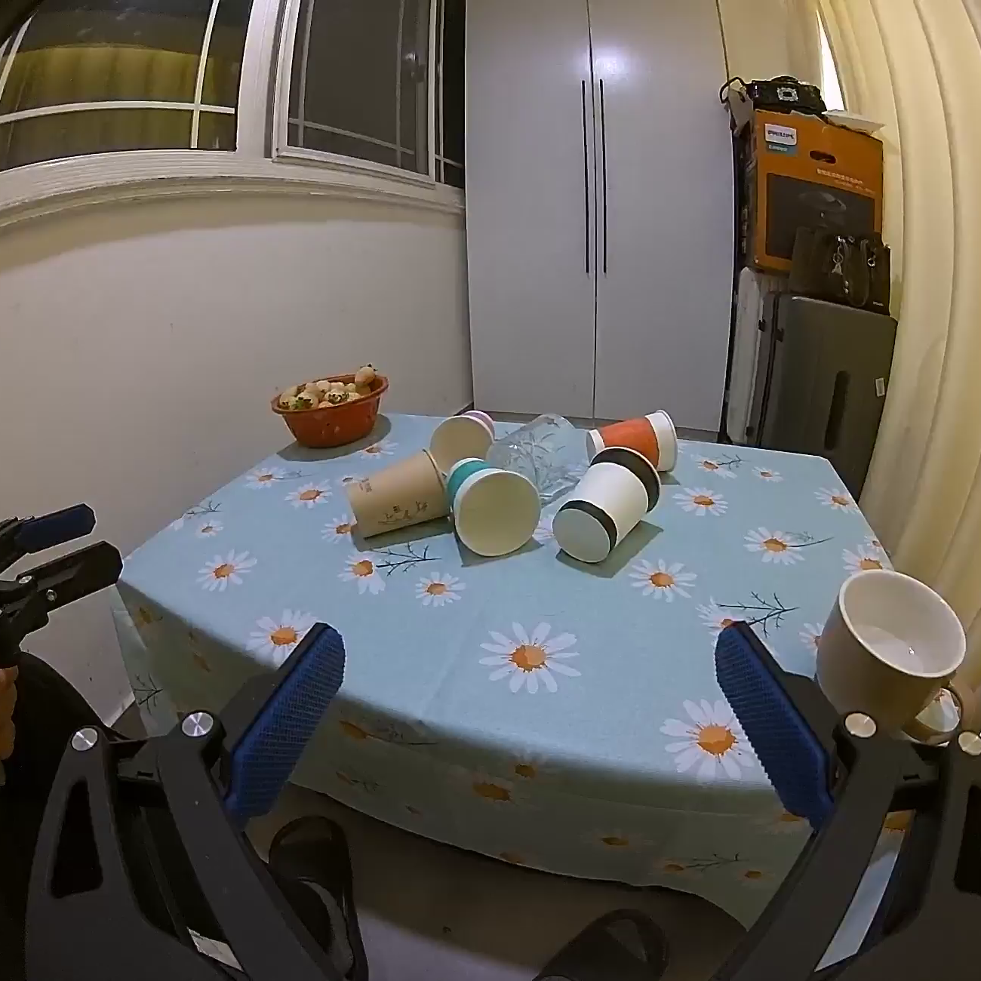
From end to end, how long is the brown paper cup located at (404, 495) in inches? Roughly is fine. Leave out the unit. 3
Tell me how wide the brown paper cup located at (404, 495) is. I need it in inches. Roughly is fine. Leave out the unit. 2
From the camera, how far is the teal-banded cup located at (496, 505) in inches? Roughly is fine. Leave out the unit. 15
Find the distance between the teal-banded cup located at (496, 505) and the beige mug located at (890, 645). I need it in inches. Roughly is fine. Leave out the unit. 13
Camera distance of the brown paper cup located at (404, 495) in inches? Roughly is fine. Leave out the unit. 16
